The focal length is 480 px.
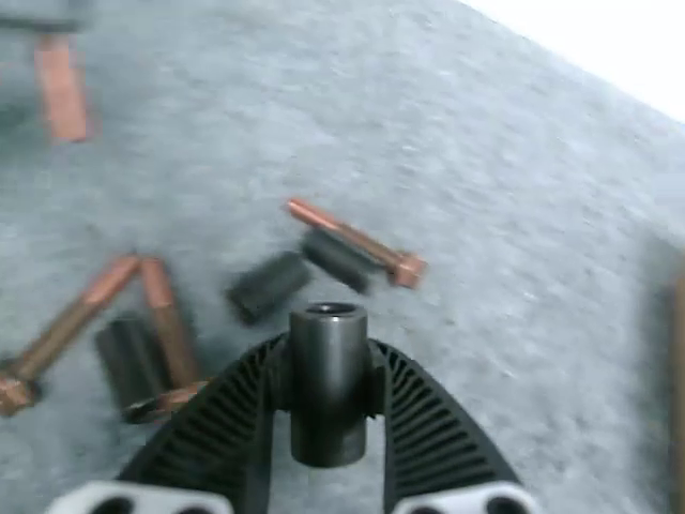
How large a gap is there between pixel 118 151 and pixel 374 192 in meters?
0.130

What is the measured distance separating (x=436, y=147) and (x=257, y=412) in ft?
0.767

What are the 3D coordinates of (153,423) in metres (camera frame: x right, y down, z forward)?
(-0.071, 0.059, 0.171)

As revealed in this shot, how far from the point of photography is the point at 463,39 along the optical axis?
1.258 feet

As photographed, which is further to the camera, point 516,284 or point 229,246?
point 516,284

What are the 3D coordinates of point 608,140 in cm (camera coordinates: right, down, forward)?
(17.9, -8.2, 34.3)

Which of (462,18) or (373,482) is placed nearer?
(373,482)

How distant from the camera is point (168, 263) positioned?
0.684 feet

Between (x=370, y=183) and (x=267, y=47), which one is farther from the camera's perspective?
(x=267, y=47)

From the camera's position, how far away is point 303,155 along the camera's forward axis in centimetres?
26.6

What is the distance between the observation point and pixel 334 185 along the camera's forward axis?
257mm

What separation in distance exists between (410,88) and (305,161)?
11.0 cm

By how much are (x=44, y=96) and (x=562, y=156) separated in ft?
1.004

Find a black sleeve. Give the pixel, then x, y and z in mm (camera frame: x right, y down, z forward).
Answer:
[326, 387], at (-7, 30, 113)

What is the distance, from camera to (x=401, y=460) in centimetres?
8.6

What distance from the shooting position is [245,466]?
0.083 meters

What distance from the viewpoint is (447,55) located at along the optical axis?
364 millimetres

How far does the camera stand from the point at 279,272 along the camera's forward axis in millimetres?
204
